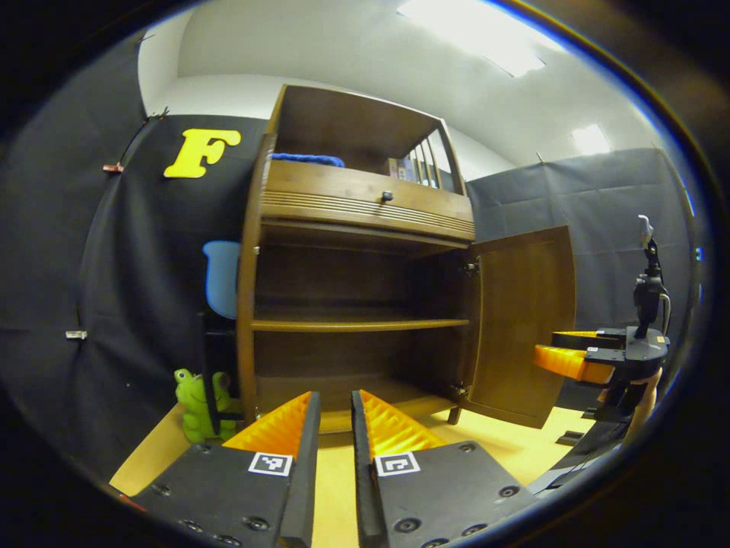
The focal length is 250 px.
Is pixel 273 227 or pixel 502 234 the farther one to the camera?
pixel 502 234

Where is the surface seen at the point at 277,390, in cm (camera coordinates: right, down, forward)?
(-26.2, 41.7, 64.4)

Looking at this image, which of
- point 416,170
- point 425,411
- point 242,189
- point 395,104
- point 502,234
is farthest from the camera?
point 502,234

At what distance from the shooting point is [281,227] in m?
0.48

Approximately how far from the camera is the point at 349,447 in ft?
1.54

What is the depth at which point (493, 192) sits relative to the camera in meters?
1.32

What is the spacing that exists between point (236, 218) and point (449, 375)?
36.91 inches

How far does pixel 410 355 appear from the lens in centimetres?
86.4

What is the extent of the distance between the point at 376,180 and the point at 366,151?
21.12 inches

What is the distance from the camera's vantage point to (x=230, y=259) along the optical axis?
758mm

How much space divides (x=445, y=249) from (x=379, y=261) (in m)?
0.30

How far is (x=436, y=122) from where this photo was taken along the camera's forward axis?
2.420 feet

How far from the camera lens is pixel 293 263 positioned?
78.4cm

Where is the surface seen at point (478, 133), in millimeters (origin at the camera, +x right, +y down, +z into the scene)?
(1289, -1699, 2007)

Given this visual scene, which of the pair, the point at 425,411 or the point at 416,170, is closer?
the point at 425,411

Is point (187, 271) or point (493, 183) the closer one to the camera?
point (187, 271)

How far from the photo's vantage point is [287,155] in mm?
507

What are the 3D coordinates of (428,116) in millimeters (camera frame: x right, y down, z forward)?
(262, -664, 714)

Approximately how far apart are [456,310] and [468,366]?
7.21 inches

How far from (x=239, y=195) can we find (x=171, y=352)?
71.5 centimetres

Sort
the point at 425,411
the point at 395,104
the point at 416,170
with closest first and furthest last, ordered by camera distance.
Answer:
the point at 425,411 → the point at 395,104 → the point at 416,170

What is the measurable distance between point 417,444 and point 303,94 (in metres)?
0.94

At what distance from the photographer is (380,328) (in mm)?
483
